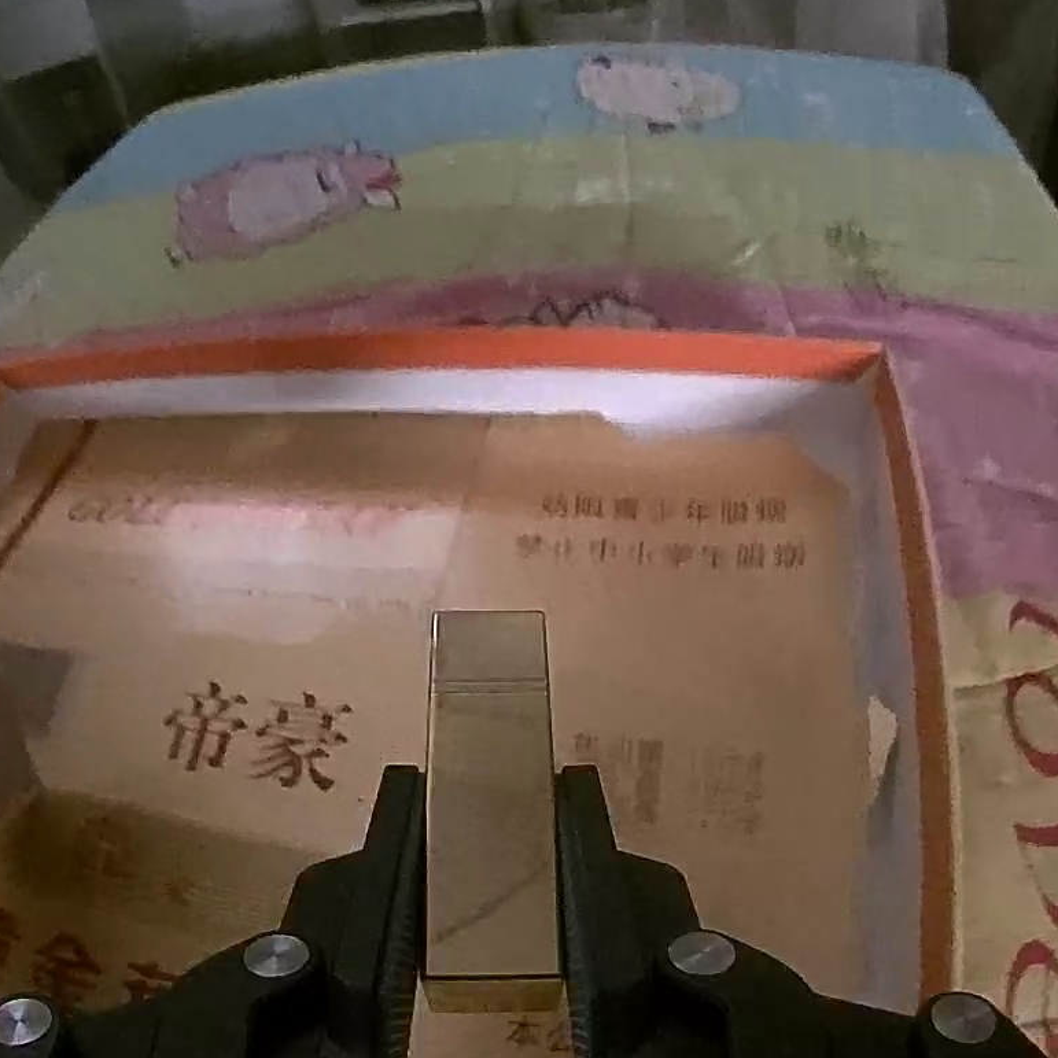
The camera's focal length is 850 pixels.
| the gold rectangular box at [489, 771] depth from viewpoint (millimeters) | 112 |
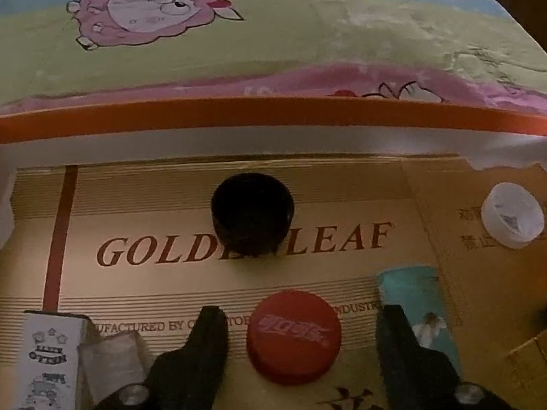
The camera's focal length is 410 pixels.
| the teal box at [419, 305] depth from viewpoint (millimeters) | 129 |
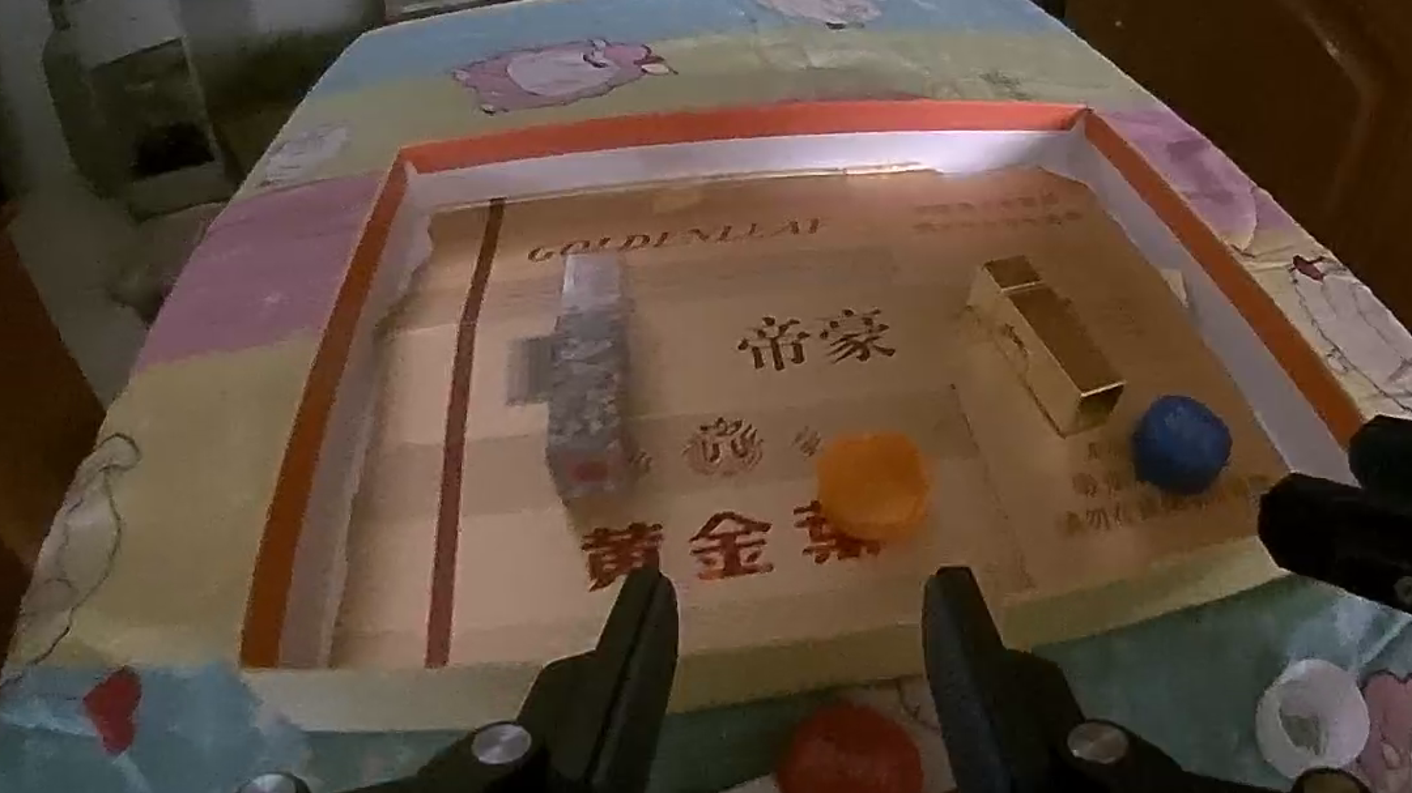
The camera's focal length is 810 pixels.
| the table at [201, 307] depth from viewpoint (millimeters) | 258 |
